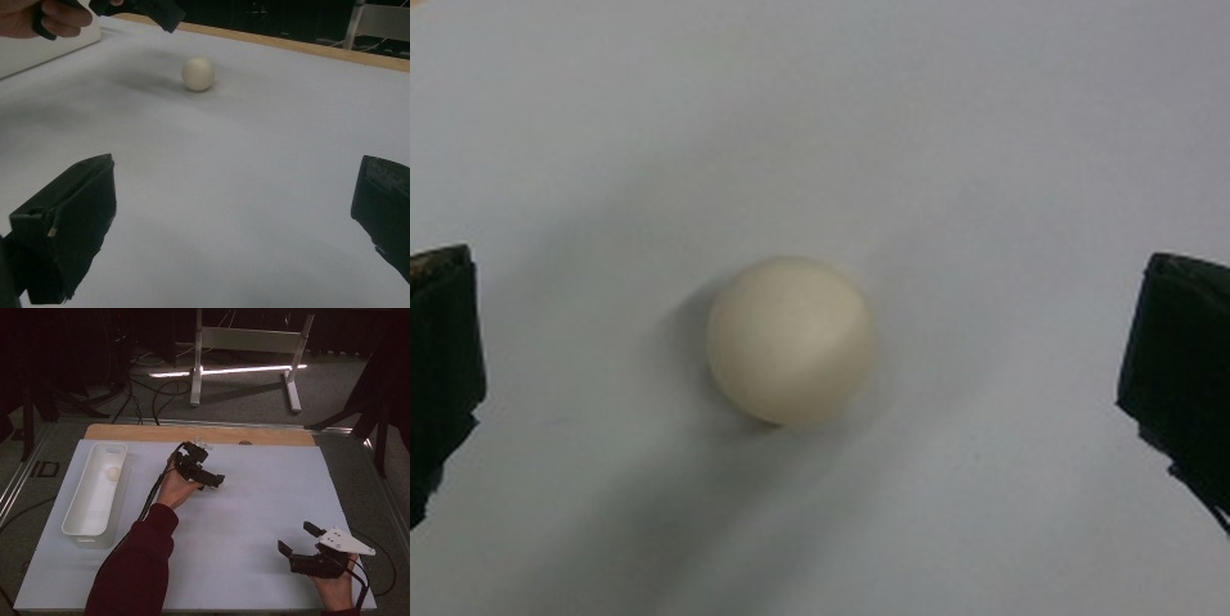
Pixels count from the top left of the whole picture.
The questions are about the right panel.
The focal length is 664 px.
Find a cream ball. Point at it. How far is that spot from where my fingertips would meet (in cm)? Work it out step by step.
Where the fingertips would meet: at (796, 294), depth ~ 11.4 cm
Cream ball: at (792, 340), depth ~ 14.6 cm
Forward = object depth - fingertip depth = 14.6 - 11.4 = 3.2 cm
Right of the fingertips ~ 0.2 cm
Down from the fingertips ~ 1.2 cm
Total distance = sqrt(forward**2 + right**2 + down**2) = sqrt(3.2**2 + 0.2**2 + 1.2**2) = 3.4 cm
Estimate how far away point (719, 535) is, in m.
0.16
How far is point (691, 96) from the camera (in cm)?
21.5
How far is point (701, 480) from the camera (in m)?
0.16
